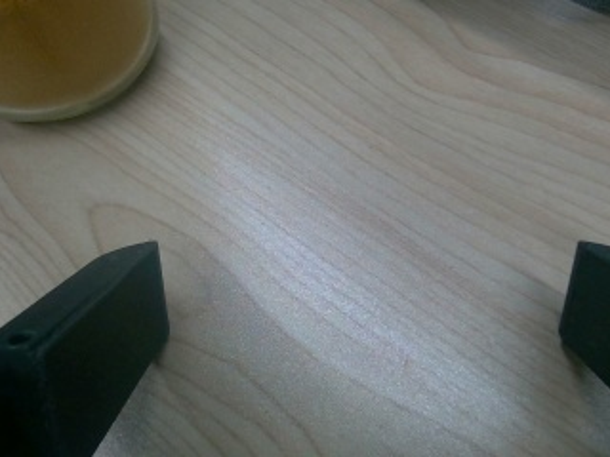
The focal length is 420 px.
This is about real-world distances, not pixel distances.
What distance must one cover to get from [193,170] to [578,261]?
3.41 inches

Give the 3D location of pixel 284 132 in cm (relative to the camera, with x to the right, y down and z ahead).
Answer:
(-0.5, -2.5, 10.9)

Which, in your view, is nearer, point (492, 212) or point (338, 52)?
point (492, 212)

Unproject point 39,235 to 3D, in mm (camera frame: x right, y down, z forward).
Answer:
(-62, 2, 100)

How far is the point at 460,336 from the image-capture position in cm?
8.3

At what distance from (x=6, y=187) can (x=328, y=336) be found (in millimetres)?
88

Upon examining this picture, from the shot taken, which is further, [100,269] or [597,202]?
[597,202]

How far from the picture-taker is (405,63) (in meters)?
0.119

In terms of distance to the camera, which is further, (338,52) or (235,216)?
(338,52)

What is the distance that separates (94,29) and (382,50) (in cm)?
7.6

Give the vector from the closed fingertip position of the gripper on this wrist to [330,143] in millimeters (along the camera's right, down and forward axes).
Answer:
(-8, -29, -5)

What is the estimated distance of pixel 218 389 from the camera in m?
0.082

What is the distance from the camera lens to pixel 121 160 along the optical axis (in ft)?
0.355

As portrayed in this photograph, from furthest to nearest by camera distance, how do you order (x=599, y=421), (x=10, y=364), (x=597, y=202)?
(x=597, y=202), (x=599, y=421), (x=10, y=364)

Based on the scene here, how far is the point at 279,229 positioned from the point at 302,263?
10 mm

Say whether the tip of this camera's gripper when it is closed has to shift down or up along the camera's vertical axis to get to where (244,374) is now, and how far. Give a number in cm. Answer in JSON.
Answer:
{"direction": "down", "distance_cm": 2.2}

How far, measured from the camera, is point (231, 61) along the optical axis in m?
0.123

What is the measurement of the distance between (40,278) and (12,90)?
0.149ft

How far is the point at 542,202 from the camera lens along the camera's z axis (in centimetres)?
9.6

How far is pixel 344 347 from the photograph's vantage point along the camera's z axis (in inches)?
3.29

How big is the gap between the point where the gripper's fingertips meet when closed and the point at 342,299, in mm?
26

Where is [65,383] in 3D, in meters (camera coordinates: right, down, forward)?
(-0.030, 0.019, 0.053)

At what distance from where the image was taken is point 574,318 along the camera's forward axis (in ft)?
0.237

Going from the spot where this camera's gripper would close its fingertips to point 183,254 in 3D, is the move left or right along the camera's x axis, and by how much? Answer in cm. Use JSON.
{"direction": "left", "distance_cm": 4.2}

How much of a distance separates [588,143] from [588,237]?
2.8 centimetres

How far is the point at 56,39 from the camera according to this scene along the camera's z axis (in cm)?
9.5

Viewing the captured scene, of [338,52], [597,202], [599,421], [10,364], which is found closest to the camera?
[10,364]
